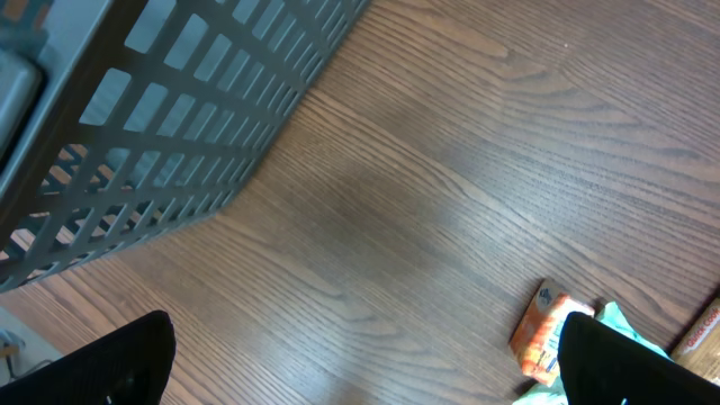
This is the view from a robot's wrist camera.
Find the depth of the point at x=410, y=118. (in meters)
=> 0.356
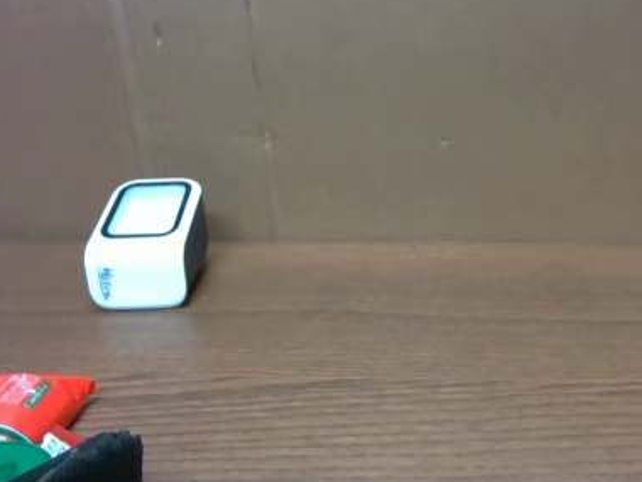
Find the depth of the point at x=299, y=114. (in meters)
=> 0.596
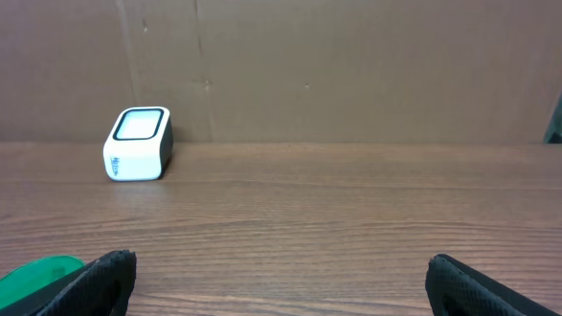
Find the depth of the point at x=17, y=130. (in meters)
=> 0.675
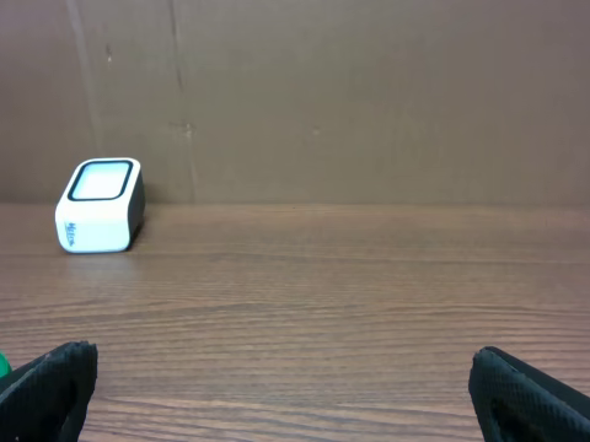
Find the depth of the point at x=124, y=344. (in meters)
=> 0.353
